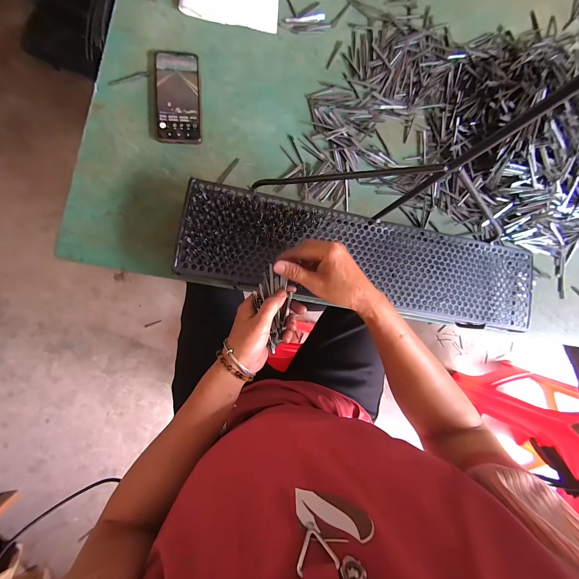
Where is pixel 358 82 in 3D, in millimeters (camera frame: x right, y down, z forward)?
(139, -414, 500)

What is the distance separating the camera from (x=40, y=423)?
3.091ft

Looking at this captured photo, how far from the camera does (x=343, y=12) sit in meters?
0.508

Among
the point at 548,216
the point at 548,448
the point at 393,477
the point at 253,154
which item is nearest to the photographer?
the point at 393,477

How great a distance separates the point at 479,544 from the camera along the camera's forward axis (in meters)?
0.173

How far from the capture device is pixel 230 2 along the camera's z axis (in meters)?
0.469

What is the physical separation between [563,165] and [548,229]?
0.128m

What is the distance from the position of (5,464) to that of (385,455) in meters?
1.430

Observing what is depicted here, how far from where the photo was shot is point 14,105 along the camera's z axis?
0.961m

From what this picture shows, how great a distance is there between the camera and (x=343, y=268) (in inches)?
11.55

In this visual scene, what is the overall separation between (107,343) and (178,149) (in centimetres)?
85.3

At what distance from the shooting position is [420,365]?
0.996 ft

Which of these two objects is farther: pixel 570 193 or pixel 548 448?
pixel 548 448

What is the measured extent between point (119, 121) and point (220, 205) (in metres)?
0.254

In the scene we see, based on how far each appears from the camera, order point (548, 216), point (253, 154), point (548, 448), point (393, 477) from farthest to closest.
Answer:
point (548, 448) → point (548, 216) → point (253, 154) → point (393, 477)

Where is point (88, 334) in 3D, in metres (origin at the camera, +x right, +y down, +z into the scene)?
(-0.770, 0.171, 0.958)

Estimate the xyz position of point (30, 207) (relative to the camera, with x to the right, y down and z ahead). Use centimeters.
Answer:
(-102.9, -32.6, 99.0)

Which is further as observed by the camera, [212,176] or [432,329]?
[432,329]

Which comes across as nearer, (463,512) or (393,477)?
(463,512)

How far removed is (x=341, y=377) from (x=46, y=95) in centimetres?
151.7

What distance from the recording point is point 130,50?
43.4 cm

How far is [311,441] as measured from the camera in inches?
10.08

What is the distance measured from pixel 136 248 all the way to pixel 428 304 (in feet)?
1.644
